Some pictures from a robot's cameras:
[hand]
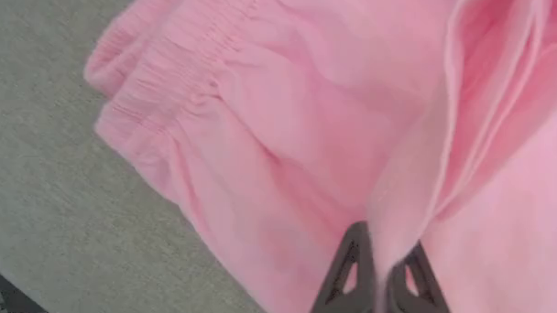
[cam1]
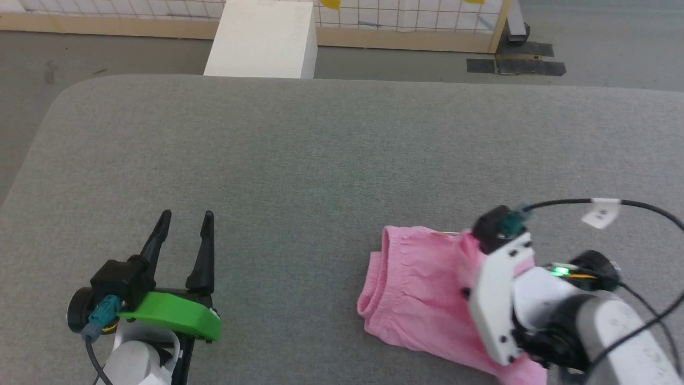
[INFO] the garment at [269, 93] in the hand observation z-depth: 0.166 m
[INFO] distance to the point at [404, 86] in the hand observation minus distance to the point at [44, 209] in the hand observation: -0.060 m
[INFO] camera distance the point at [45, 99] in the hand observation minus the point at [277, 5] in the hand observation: 0.047 m
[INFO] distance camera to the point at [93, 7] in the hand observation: 0.205 m
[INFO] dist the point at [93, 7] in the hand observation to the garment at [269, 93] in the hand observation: 0.090 m
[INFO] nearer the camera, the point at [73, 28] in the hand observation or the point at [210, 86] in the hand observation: The point at [210, 86] in the hand observation
